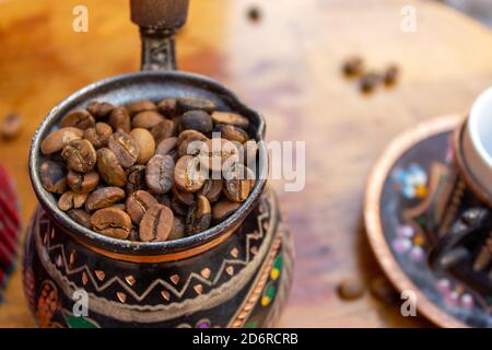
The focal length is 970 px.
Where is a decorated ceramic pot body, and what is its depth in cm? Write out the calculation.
Location: (162, 279)
Edge pixels: (24, 283), (291, 272)
Size in the image = sqrt((291 - 24)^2 + (283 - 272)^2) = 267 px
True size ≈ 7.0 cm
Distance from the camera = focal length * true size / size in the image = 970 * 7.0 / 267 = 25.4 cm
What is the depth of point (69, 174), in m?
0.24
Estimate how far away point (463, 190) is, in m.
0.30
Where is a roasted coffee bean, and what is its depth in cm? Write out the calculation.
Location: (60, 139)
Edge pixels: (41, 149), (82, 130)
Size in the image = sqrt((82 - 41)^2 + (149 - 130)^2) = 45 px
True size ≈ 1.2 cm
Distance from the camera = focal length * true size / size in the image = 970 * 1.2 / 45 = 25.9 cm
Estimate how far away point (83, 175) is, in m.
0.24
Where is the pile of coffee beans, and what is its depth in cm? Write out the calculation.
Location: (149, 166)
Edge pixels: (39, 171), (254, 164)
Size in the image = sqrt((254 - 39)^2 + (171 - 164)^2) = 215 px
True size ≈ 5.4 cm
Distance from the camera = focal length * true size / size in the image = 970 * 5.4 / 215 = 24.4 cm
